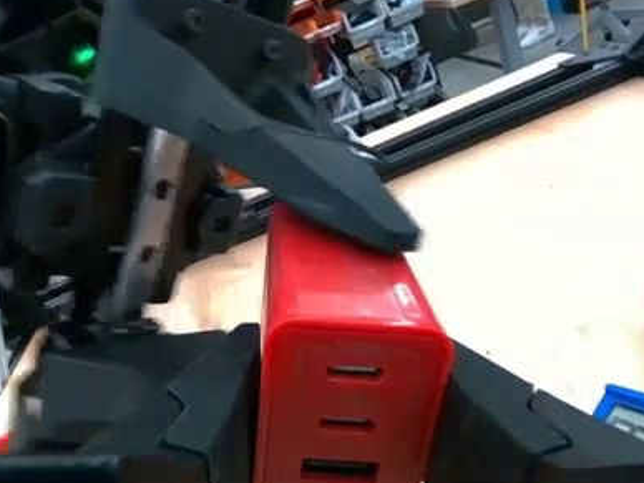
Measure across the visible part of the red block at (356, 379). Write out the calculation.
Actual span ≈ 2.7 cm
Edges: (263, 374), (444, 385)
Span in the image = √((444 − 263)² + (385 − 374)²) = 181 px
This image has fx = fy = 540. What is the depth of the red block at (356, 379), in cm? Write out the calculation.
Distance from the camera = focal length × actual span / span in the image = 540 × 2.7 / 181 = 8.1 cm
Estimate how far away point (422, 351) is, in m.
0.079
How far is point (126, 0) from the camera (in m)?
0.111
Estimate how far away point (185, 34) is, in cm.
12.1
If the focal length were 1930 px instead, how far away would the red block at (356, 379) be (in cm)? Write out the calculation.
Distance from the camera = focal length × actual span / span in the image = 1930 × 2.7 / 181 = 28.8 cm
